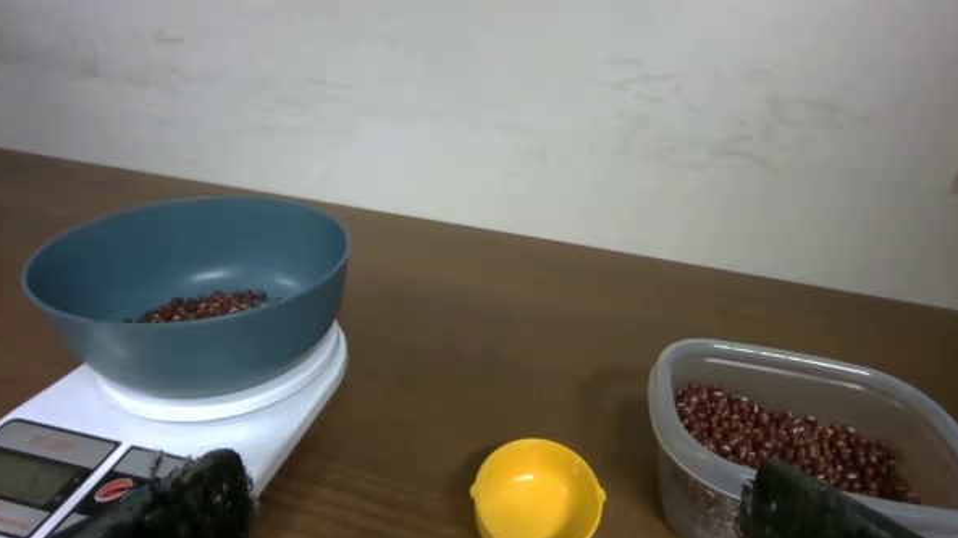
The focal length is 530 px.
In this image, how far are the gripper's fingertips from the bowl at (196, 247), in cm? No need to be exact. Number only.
36
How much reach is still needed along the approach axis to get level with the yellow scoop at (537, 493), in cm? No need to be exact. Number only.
15
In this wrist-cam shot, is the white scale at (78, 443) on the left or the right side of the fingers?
left
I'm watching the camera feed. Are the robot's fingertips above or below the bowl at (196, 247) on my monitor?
below
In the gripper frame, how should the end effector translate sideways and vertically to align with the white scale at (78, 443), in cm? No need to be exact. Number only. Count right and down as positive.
[-23, 12]
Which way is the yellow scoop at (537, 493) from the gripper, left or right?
right
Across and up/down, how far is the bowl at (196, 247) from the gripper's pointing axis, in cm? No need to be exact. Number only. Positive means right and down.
[-22, 6]
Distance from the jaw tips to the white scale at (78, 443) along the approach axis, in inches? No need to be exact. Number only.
6
